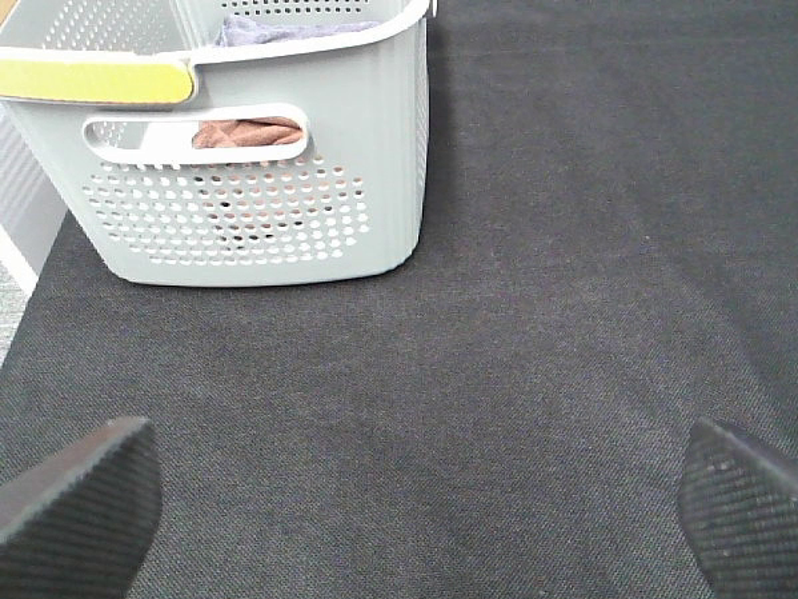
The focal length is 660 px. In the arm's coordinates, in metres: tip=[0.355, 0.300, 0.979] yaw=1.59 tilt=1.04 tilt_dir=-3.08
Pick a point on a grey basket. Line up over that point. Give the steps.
Grey basket: pixel (268, 160)
Spot straight below the gripper: below the picture
Offset right in the picture ≈ -0.092 m
Offset up in the picture ≈ 0.233 m
Picture right, in the arm's axes = (cos(yaw), sin(yaw)) = (cos(1.59), sin(1.59)) = (-0.019, 1.000)
Picture up, in the arm's axes = (-sin(yaw), cos(yaw)) = (-1.000, -0.019)
Move = offset right · picture right + offset up · picture up = -0.092 · (-0.019, 1.000) + 0.233 · (-1.000, -0.019) = (-0.231, -0.096) m
Goal = tip + move = (0.355, 0.300) + (-0.231, -0.096) = (0.124, 0.204) m
Length of the move = √((-0.231)² + (-0.096)²) = 0.250 m
Lined up to begin with (within 0.02 m)? 0.250 ≥ 0.02, so no
